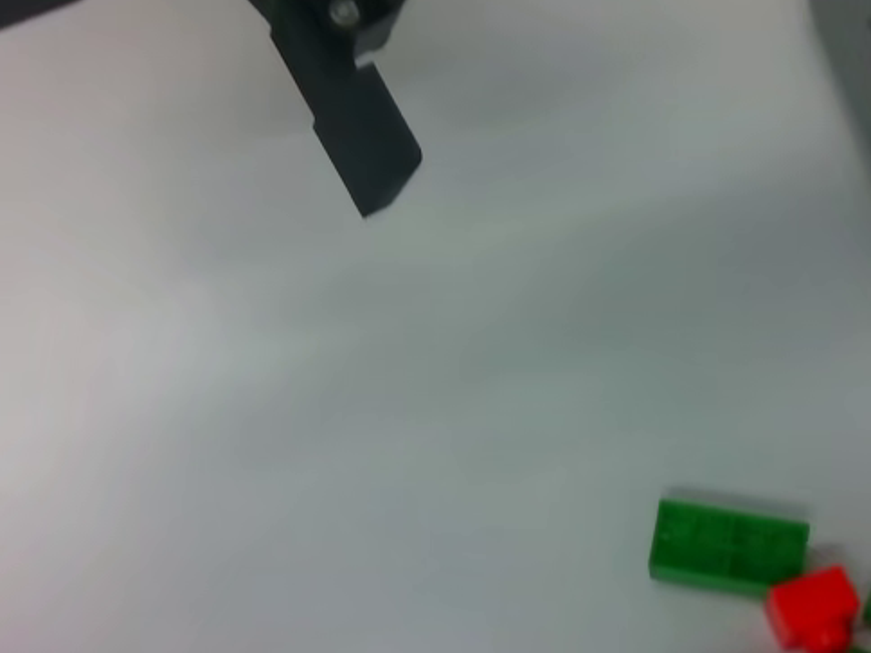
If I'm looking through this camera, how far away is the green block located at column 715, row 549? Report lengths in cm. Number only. 23.1
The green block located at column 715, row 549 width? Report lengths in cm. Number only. 1.7
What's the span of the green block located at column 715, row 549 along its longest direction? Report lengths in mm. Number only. 31
